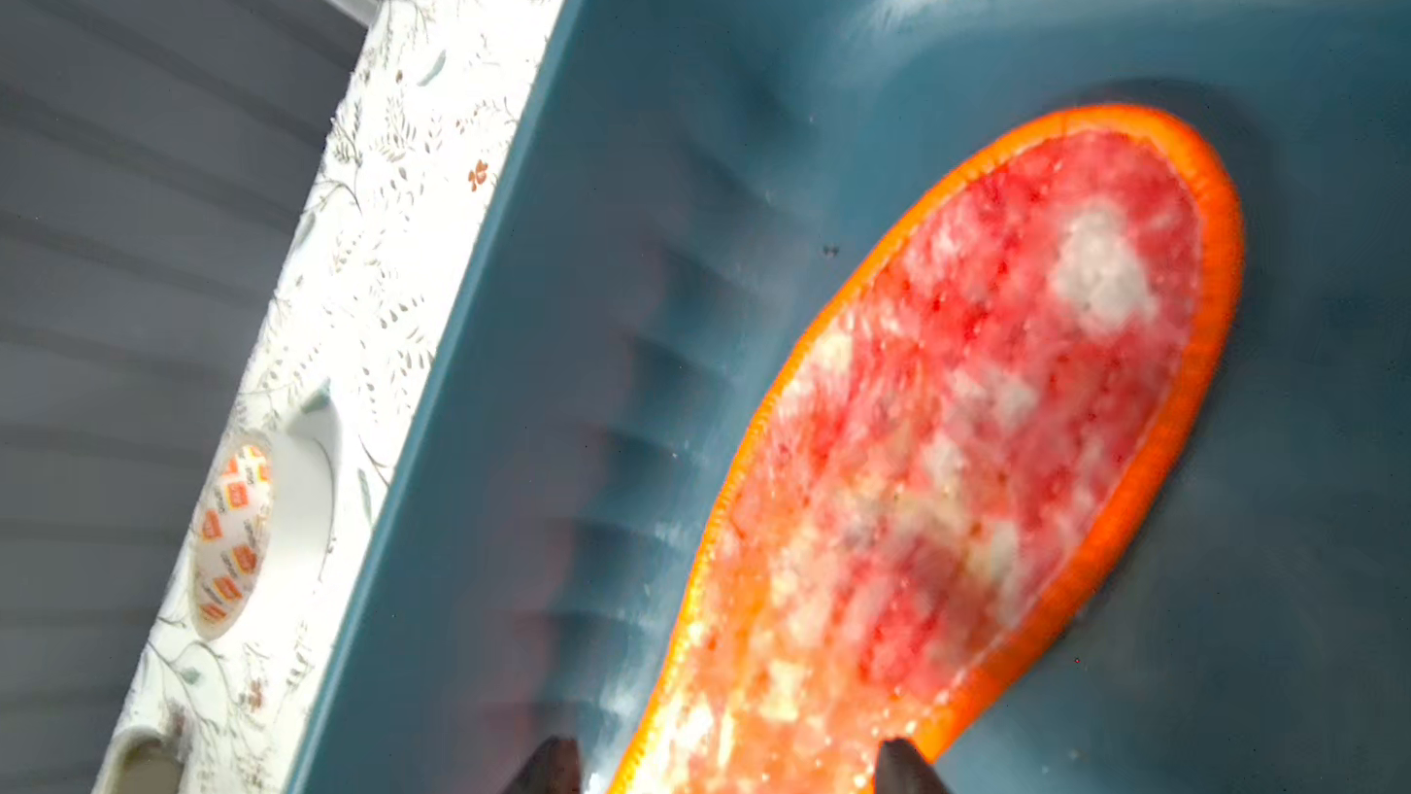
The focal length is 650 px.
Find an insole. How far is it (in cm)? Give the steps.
Location: (966, 435)
Edges: (732, 468), (1033, 661)
Apparent size = sqrt((1033 - 732)**2 + (661 - 468)**2) = 358 px
True size ~ 6.9 cm
Distance from the camera = focal length * true size / apparent size = 650 * 6.9 / 358 = 12.5 cm
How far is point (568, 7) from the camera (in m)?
0.133
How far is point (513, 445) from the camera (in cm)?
14.4
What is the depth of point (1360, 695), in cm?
8.8
